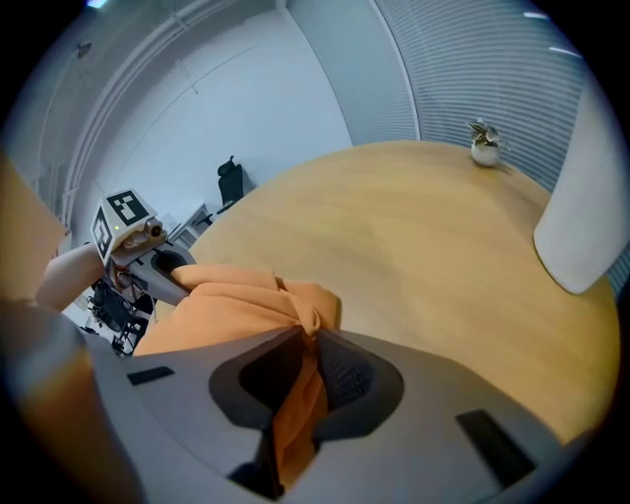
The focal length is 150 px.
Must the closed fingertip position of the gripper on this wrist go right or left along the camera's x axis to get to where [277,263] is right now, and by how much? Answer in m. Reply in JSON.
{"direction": "left", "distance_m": 0.041}

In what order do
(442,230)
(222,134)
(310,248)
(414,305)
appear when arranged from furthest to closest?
(222,134) → (310,248) → (442,230) → (414,305)

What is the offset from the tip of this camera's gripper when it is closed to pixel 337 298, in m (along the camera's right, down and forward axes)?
(0.032, -0.010, 0.030)

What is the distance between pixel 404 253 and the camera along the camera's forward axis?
0.137 metres

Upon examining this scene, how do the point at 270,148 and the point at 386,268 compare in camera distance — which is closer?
the point at 386,268

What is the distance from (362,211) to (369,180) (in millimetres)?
106

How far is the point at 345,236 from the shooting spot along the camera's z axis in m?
0.187

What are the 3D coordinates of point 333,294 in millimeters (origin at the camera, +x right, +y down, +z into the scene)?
(21, 39, 137)

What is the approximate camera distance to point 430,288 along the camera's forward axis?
0.105 meters

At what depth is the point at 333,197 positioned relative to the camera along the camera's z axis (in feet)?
0.890

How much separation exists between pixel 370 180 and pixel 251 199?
42.6 centimetres

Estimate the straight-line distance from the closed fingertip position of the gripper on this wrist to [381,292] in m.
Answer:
0.074

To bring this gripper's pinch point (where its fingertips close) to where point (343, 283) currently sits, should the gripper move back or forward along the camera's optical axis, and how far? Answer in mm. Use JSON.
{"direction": "forward", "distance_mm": 38}

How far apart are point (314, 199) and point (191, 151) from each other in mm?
2273

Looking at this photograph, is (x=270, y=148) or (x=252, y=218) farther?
(x=270, y=148)

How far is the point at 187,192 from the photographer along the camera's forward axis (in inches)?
67.79

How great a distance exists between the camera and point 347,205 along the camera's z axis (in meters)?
0.234

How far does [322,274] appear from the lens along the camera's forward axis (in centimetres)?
16.3

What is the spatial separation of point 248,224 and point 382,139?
1.381 m

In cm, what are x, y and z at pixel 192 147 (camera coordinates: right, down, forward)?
(-153.0, -137.9, 136.6)

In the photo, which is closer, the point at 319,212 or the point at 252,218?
the point at 319,212

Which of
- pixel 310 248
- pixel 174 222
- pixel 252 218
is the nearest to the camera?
pixel 310 248

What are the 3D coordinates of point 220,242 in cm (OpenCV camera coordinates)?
(-23.9, -2.9, 36.0)

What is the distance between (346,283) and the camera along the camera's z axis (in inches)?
5.63

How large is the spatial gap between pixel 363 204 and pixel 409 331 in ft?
0.611

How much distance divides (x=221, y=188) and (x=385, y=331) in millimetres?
2165

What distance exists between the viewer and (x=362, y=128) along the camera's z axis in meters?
1.179
